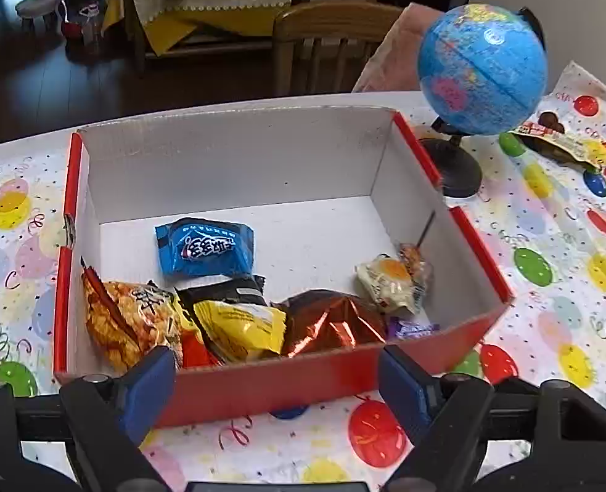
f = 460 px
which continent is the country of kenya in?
africa
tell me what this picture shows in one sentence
an open cardboard box with several wrapped snacks in it sits in front of a robot gripper, with a small globe behind it to the right.
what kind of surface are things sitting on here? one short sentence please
they're on a table covered with a white cloth printed with colourful balloons.
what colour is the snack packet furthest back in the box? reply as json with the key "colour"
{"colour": "blue"}
Okay, the brown snack packet at x=558, y=141 versus the red cardboard box at x=478, y=258: which one's closer to the camera?
the red cardboard box
